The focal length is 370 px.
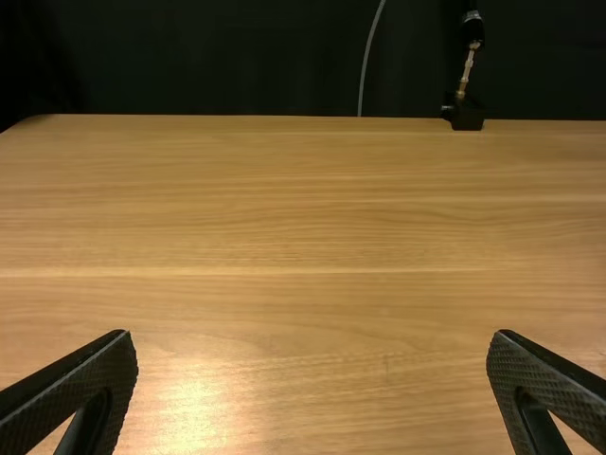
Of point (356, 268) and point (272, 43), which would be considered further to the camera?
point (272, 43)

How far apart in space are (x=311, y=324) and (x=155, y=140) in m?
0.372

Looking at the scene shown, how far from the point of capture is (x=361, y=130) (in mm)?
557

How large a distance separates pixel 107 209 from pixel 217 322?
0.197 metres

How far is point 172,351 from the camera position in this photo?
0.252 m

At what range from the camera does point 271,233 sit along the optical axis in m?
0.355

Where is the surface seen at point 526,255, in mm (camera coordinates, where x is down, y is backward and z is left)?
(28, -338, -203)

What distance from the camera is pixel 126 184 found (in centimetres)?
41.9

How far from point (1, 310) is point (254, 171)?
10.79 inches

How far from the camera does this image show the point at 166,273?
1.016ft

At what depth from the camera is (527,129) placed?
57.5 centimetres

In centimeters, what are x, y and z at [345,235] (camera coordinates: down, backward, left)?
(1.0, -35.5, -3.7)

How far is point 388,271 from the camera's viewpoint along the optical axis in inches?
12.52

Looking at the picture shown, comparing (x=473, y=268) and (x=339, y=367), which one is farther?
(x=473, y=268)

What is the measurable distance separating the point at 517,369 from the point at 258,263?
0.868 feet

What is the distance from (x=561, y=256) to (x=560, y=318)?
0.270 ft

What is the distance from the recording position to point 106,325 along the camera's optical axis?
267 mm

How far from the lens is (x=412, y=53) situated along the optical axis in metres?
0.588

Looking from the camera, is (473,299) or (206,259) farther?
(206,259)

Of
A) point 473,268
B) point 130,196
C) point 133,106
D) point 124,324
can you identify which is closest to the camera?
point 124,324

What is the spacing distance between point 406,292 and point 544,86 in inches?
23.33

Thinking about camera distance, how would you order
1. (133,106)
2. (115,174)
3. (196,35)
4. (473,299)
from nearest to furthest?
(473,299)
(115,174)
(196,35)
(133,106)

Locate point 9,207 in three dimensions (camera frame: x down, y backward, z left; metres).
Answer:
(-0.019, -0.378, 0.306)
